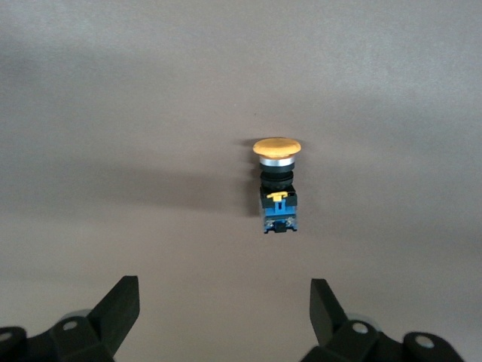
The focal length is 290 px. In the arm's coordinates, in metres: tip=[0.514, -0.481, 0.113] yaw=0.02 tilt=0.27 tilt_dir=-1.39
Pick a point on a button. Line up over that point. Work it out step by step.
Button: at (277, 188)
Where the gripper would land: (226, 205)
Error right in the picture ≈ 0.044 m
Error up in the picture ≈ 0.027 m
Picture right, in the arm's axes = (cos(yaw), sin(yaw)) = (cos(0.02), sin(0.02)) = (1.000, 0.020)
Picture up, in the arm's axes = (-sin(yaw), cos(yaw)) = (-0.020, 1.000)
Move = error right × picture right + error up × picture up = 0.044 × (1.000, 0.020) + 0.027 × (-0.020, 1.000) = (0.043, 0.028) m
Target = tip + move = (0.514, -0.481) + (0.043, 0.028) = (0.557, -0.453) m
Distance to move = √(0.043² + 0.028²) = 0.051 m
Lined up already (within 0.02 m)? 0.051 ≥ 0.02, so no
